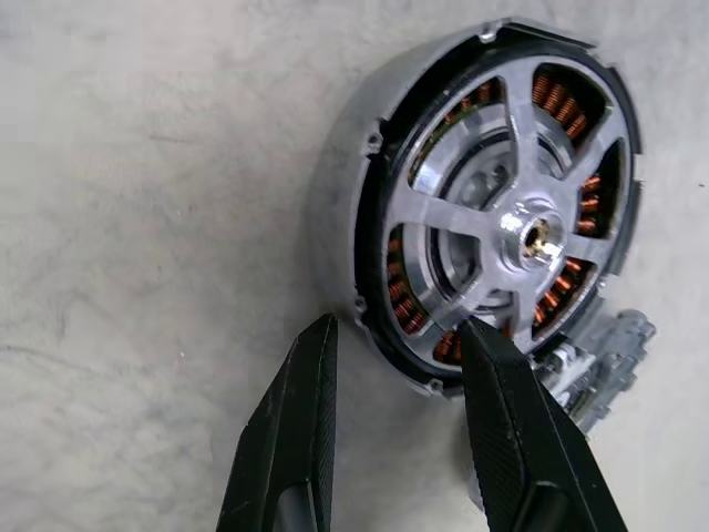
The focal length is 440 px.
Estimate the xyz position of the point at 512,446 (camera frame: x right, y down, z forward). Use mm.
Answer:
(24, 27, 64)

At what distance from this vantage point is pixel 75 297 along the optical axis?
0.270ft

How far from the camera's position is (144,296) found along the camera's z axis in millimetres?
88

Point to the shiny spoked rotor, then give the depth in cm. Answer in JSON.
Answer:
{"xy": [522, 238], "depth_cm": 9.2}

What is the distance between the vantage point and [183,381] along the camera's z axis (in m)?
0.096

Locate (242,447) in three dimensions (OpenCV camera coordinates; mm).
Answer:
(-16, 28, 66)

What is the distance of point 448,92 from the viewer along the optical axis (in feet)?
0.265

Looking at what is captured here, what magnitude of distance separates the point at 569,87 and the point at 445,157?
38mm

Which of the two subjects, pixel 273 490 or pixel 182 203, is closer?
pixel 273 490

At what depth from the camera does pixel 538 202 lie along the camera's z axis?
0.312 ft

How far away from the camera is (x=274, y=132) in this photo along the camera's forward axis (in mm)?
92

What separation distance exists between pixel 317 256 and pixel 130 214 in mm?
41

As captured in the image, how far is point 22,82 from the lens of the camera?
0.070m

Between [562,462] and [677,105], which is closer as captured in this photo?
[562,462]

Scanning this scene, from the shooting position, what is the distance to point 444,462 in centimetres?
14.2

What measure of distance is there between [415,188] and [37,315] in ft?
0.248

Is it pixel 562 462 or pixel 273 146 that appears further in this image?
pixel 273 146
